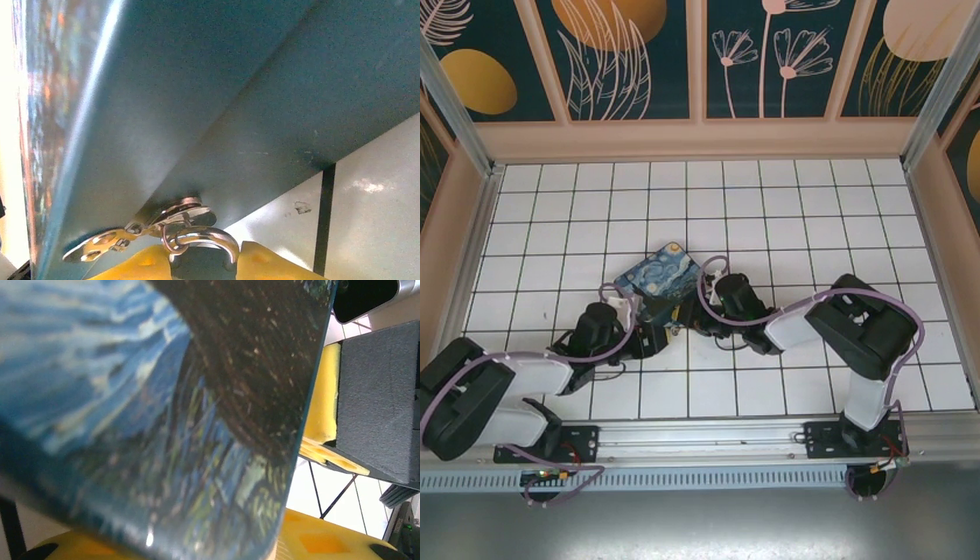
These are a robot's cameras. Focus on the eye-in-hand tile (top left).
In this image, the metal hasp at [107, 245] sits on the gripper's left.
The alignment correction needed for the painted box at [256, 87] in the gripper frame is 0.007 m to the right and 0.062 m up.
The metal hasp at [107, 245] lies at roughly 0.084 m from the camera.
